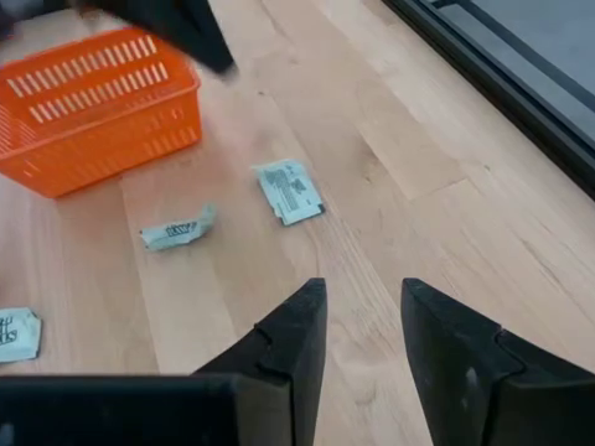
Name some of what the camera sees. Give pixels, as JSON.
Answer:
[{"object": "bin", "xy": [87, 113]}]

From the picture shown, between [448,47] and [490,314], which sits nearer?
[490,314]

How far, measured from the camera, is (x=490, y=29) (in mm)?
1800

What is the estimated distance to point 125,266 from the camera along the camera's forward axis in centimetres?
27.5

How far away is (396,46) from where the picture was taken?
1.253 feet

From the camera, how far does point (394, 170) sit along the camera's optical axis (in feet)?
0.973

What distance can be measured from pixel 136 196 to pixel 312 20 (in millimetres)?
261

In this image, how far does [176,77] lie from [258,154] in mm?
117

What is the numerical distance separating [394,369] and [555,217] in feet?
0.499

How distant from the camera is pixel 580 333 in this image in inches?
8.45

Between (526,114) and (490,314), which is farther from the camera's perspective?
(526,114)

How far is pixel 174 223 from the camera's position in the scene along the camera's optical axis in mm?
285

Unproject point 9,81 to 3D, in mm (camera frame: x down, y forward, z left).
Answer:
(-112, 330, 226)

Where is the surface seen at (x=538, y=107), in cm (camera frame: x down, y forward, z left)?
(-8.9, 29.5, -18.5)

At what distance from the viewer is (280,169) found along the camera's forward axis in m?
0.306

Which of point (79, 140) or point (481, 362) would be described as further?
point (79, 140)

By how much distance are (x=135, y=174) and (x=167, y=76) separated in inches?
4.21

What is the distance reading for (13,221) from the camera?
12.16 inches
